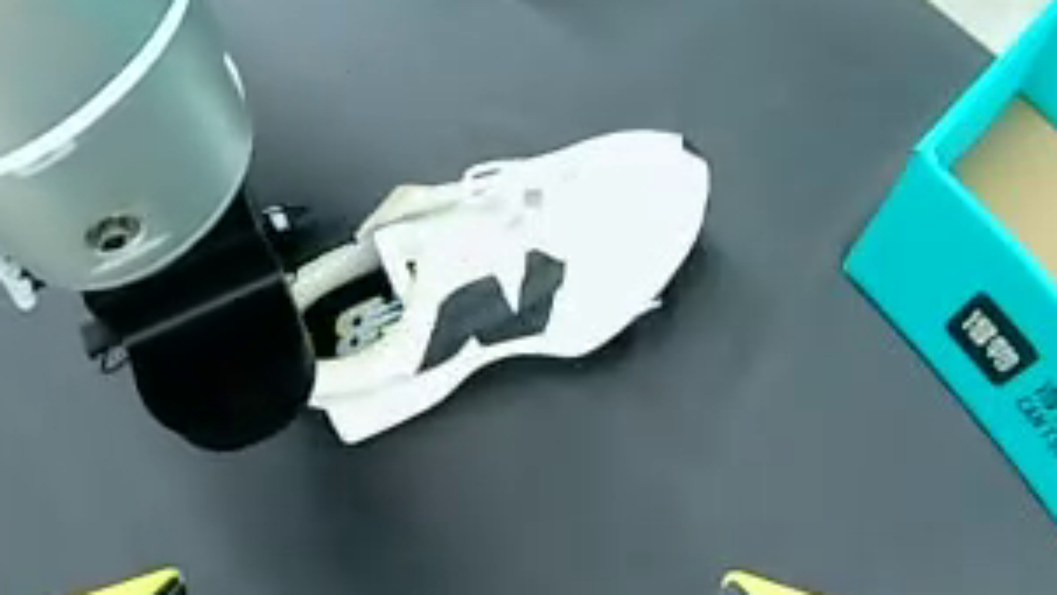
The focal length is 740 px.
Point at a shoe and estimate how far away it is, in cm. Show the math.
Location: (537, 253)
Edge pixels: (468, 174), (536, 354)
Span in pixels = √((536 − 468)² + (354 − 174)²) = 192 px
True span ≈ 11.5 cm
Distance from the camera = focal length × true span / span in pixels = 740 × 11.5 / 192 = 44.3 cm
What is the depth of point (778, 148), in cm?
51.1
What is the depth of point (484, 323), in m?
0.429
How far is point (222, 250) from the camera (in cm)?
25.0
